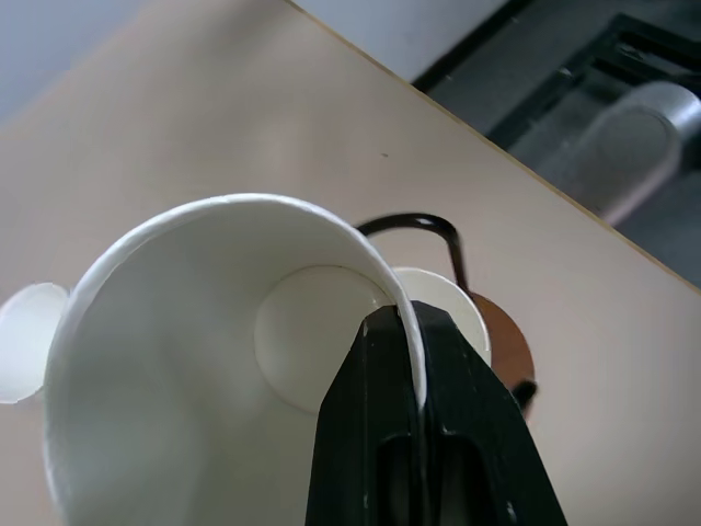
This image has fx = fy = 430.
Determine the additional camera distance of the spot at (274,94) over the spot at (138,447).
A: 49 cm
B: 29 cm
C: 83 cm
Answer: B: 29 cm
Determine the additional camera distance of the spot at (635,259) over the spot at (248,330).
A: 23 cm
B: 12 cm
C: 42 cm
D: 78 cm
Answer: B: 12 cm
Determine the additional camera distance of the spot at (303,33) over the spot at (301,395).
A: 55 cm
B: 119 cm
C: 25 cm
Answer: C: 25 cm
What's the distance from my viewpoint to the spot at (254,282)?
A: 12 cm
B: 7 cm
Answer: A: 12 cm
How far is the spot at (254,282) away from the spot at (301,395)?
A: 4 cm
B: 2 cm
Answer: A: 4 cm
